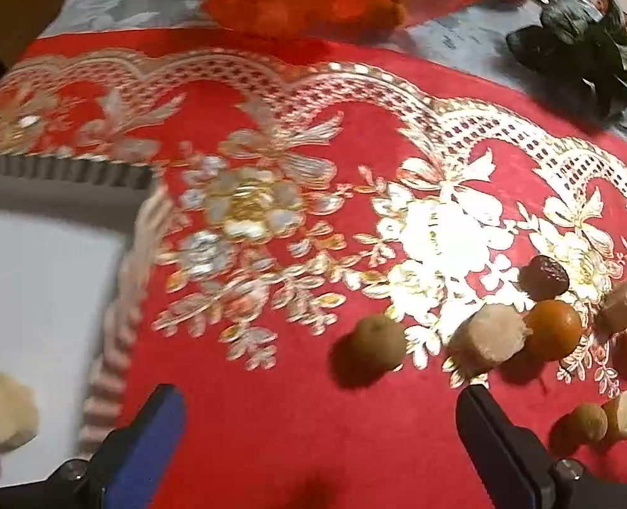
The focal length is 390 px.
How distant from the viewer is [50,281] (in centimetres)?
17.2

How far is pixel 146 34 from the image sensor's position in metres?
0.274

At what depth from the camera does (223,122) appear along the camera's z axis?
23.1 cm

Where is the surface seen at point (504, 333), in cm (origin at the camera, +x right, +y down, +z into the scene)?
(9.3, 3.7, 16.9)

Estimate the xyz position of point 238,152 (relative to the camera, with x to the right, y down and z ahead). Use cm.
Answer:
(-4.4, -6.0, 22.0)

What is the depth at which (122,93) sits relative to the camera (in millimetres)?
238

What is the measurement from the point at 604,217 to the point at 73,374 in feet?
1.190

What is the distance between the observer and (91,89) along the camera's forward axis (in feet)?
0.784

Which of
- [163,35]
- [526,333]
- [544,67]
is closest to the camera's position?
[526,333]

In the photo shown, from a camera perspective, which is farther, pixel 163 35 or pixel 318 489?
pixel 163 35

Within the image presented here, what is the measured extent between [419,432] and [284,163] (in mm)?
161

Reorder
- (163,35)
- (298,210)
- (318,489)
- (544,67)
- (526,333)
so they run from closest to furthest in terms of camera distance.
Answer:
(318,489), (526,333), (298,210), (163,35), (544,67)

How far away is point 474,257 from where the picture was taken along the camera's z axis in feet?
0.678

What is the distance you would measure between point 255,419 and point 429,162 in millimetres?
181

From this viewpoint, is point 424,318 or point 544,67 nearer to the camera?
point 424,318

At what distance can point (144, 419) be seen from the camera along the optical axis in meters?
0.091

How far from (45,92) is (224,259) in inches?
8.77

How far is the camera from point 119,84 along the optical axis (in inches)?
9.53

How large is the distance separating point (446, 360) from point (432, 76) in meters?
0.221

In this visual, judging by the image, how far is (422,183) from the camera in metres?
0.225

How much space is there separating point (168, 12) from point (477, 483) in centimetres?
43.3

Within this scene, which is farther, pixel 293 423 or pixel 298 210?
pixel 298 210

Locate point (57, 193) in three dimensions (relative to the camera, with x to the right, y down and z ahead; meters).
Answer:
(-0.144, -0.037, 0.183)
